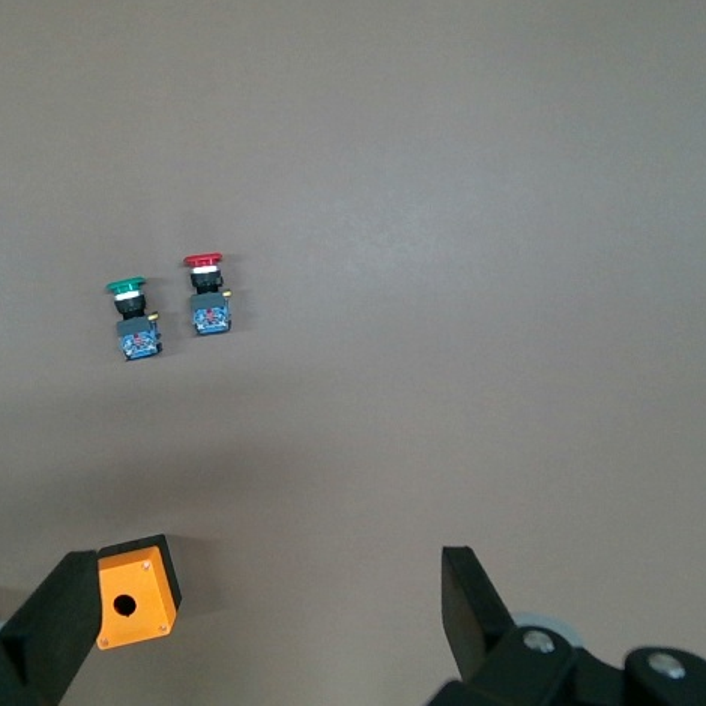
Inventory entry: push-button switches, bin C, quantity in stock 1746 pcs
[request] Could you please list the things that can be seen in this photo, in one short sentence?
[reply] A green-capped push button, a red-capped push button, and black gripper parts, one with an orange pad, are in view over a plain grey surface.
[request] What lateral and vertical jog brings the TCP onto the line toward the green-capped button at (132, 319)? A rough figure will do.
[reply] Just 16 cm to the left and 4 cm up.
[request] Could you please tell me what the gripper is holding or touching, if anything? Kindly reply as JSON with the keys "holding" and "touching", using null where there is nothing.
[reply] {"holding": null, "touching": null}
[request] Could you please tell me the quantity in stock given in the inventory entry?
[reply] 1746 pcs
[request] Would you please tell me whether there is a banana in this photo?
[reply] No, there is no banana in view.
